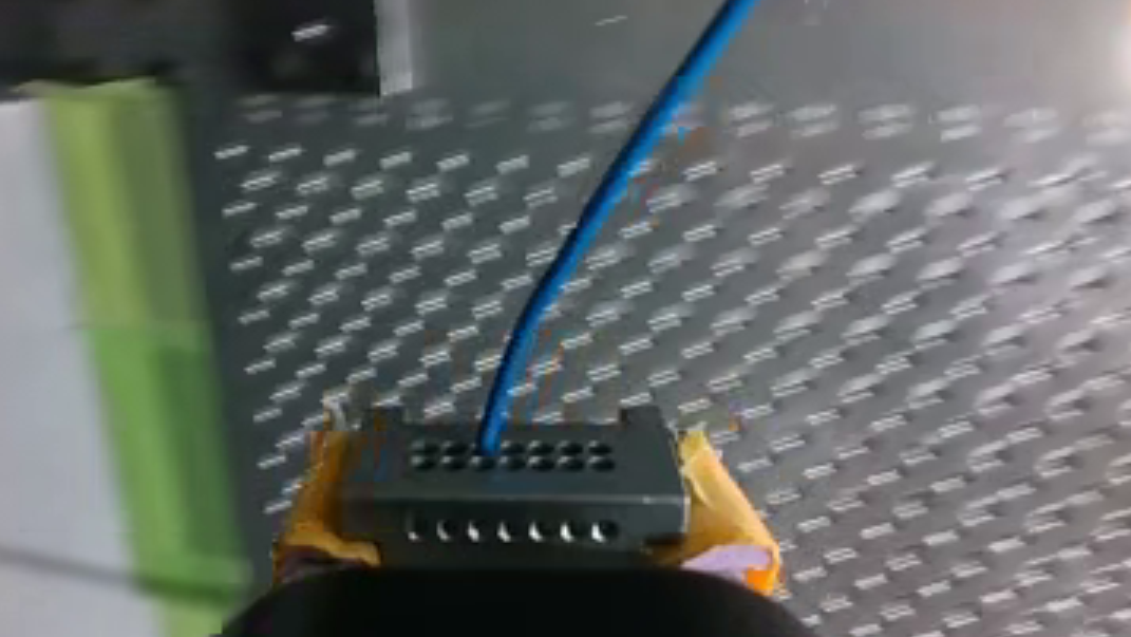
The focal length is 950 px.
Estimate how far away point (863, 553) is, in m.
0.326
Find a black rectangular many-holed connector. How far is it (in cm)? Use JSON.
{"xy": [575, 502], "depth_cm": 11.3}
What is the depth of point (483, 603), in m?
0.080
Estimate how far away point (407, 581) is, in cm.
8.3
